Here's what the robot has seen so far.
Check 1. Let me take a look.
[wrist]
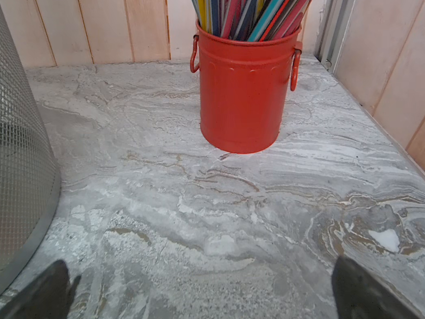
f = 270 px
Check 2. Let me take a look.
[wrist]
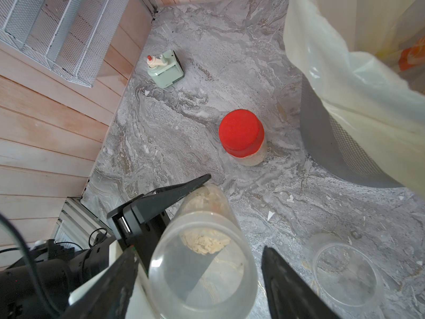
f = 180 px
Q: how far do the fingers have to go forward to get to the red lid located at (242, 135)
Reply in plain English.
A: Around 19.8 centimeters to go.
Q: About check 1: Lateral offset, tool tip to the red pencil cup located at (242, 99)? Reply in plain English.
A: Best guess: 3.2 centimeters right.
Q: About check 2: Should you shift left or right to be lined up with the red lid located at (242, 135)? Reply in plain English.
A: My answer: right.
